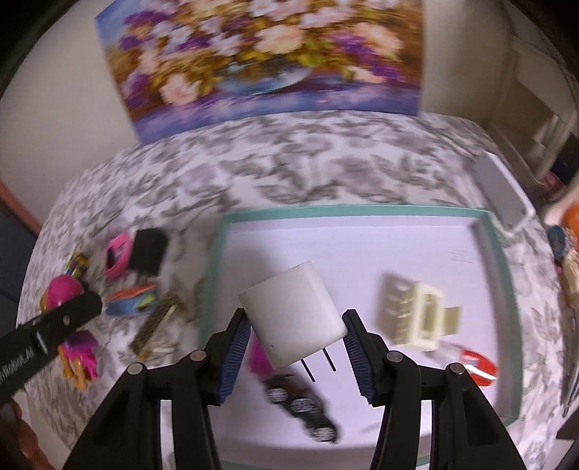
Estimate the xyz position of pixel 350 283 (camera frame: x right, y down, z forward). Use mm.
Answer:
(51, 26, 194)

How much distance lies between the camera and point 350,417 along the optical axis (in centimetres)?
14.2

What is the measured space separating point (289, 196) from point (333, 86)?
237mm

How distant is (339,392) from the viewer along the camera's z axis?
15.4cm

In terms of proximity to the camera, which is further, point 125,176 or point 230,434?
point 125,176

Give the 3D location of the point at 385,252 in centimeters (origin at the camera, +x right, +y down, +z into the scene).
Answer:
(8.9, -0.2, 20.3)

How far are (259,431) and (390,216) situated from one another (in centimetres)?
23.4

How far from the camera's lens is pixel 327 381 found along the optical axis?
159mm

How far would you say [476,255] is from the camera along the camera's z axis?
0.187 metres

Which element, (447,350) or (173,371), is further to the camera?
(447,350)

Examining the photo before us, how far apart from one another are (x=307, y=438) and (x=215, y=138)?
43.1 centimetres

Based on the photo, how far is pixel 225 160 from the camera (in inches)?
11.67

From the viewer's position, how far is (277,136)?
12.12 inches

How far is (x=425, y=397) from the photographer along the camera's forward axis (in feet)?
0.197

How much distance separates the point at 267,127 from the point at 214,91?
13.5 centimetres

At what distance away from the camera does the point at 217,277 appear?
0.201 metres

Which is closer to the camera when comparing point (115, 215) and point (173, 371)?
point (173, 371)

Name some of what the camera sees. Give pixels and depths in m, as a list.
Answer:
- cream hair clip (415,314): 0.145 m
- white wall charger (292,314): 0.101 m
- tray (348,211): 0.203 m
- gold patterned bar (153,325): 0.184 m
